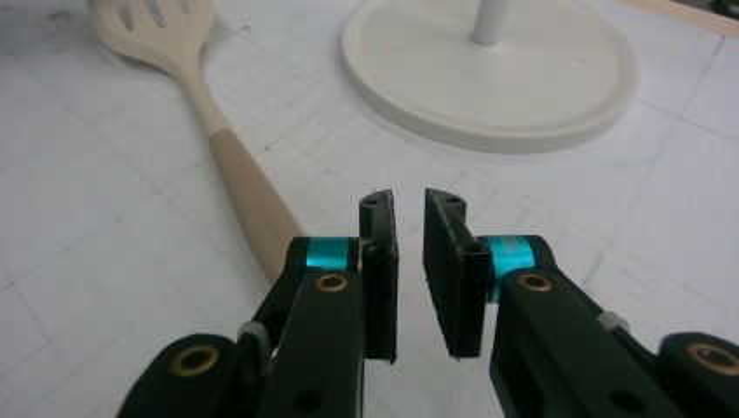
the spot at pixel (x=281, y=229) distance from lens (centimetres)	18
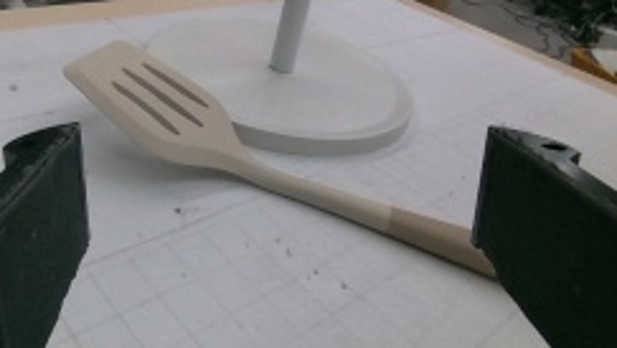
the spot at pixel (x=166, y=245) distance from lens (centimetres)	25
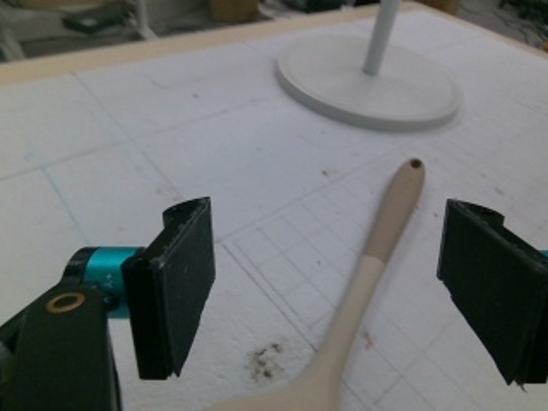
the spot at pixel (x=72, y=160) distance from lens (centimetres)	28
